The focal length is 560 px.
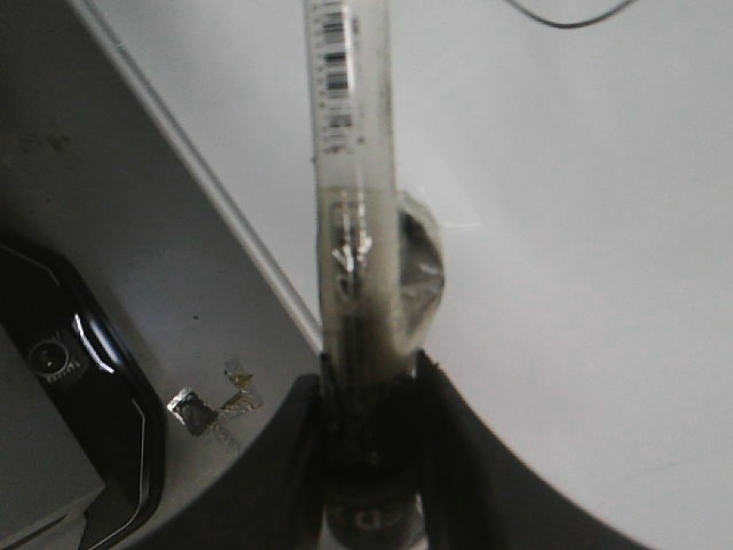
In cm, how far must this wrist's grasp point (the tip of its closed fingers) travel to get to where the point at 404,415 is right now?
2.3

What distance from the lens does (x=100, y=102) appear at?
101.5 centimetres

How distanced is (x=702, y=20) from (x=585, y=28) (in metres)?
0.038

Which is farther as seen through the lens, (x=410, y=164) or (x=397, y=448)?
(x=410, y=164)

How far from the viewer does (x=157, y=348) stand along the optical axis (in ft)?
3.197

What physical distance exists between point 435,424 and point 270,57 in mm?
258

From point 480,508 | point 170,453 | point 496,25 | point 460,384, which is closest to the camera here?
point 480,508

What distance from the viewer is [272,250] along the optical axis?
0.365 metres

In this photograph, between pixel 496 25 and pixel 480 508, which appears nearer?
pixel 480 508

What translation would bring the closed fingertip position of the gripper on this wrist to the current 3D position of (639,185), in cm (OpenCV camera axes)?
(10.5, -6.2, 10.5)

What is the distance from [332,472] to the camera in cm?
7.7

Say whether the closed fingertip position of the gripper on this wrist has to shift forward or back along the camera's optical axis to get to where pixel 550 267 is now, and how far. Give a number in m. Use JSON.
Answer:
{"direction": "forward", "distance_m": 0.138}

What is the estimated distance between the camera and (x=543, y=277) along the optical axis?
25.8 cm

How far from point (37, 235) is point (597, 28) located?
987 millimetres

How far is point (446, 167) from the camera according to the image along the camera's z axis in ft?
0.874

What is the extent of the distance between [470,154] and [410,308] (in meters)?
0.162

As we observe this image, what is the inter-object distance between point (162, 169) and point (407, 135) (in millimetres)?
845

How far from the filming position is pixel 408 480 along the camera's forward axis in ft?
0.244

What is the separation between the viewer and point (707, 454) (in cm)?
24.3

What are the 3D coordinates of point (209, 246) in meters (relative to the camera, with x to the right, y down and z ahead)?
(-0.276, -0.027, 1.014)

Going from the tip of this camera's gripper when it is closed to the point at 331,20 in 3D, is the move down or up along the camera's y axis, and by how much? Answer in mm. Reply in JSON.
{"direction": "up", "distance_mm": 71}

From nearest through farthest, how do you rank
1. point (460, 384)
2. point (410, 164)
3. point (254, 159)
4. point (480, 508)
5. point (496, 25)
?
1. point (480, 508)
2. point (496, 25)
3. point (410, 164)
4. point (460, 384)
5. point (254, 159)

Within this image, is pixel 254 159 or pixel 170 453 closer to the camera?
pixel 254 159

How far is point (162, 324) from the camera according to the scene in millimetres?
982

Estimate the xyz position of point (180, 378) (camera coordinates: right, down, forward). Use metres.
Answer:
(-0.314, 0.201, 0.975)

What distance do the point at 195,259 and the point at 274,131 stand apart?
0.733 meters

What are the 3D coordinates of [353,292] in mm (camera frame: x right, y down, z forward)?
(-2, 6, 102)
